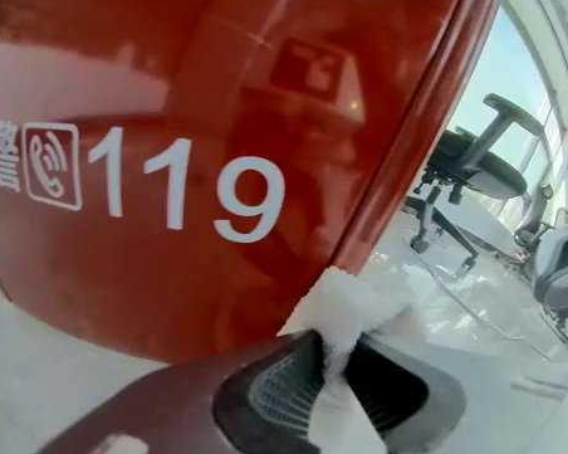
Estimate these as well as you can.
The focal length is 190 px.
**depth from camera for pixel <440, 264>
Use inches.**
21.7 in

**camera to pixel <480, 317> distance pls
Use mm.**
315 mm

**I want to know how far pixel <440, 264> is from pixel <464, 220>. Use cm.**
127.8 cm

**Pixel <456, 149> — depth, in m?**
0.471 m

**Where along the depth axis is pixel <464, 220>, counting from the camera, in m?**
1.250 m

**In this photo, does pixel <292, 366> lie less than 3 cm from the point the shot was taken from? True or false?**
false

